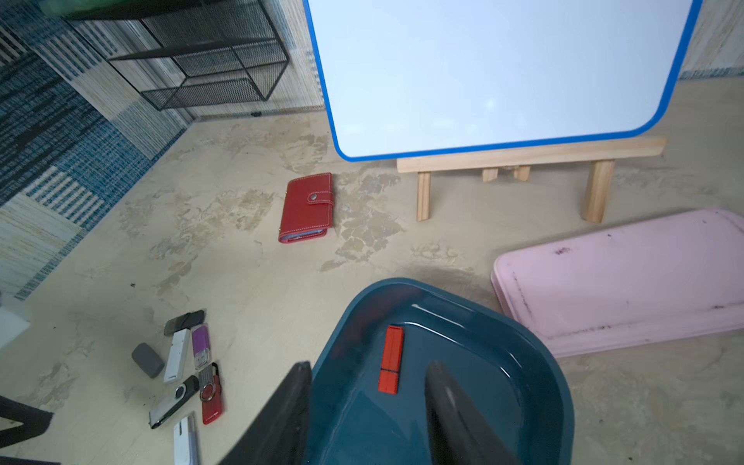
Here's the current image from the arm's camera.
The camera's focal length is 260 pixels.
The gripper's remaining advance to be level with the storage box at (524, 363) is 7 centimeters.
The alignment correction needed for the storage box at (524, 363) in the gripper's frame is 12 centimeters to the right and 9 centimeters down.
